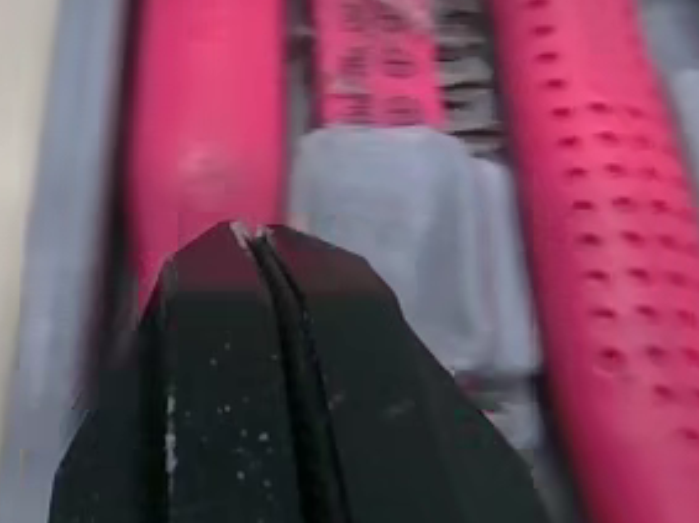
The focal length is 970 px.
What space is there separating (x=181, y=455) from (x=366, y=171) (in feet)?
0.222

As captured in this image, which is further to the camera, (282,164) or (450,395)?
(282,164)

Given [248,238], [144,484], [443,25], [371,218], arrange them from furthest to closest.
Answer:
1. [443,25]
2. [371,218]
3. [248,238]
4. [144,484]

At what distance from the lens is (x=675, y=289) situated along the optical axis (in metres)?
0.120

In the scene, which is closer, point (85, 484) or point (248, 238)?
point (85, 484)

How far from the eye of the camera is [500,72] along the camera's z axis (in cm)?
13.9

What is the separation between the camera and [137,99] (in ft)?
0.418

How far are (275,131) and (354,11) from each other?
24 millimetres

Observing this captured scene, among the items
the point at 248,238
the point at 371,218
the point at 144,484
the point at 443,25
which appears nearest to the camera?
the point at 144,484

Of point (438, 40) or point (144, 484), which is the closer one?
point (144, 484)

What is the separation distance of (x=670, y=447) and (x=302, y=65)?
68mm

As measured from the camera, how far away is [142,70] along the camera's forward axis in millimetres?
129

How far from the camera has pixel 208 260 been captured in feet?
0.278

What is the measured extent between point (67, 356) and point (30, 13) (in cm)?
6.9

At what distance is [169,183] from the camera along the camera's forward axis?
11.8cm

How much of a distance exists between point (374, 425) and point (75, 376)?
0.179 ft

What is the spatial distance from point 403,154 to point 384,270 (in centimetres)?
1.6

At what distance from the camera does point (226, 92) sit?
0.407 ft

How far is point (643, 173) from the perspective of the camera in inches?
5.02

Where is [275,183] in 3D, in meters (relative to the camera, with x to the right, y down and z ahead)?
(-0.009, -0.010, 0.122)

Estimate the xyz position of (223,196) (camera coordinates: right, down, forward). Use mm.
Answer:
(-15, -8, 117)

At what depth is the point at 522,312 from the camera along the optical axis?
4.79 inches

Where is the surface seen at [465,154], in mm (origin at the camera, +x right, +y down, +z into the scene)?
(14, -14, 127)
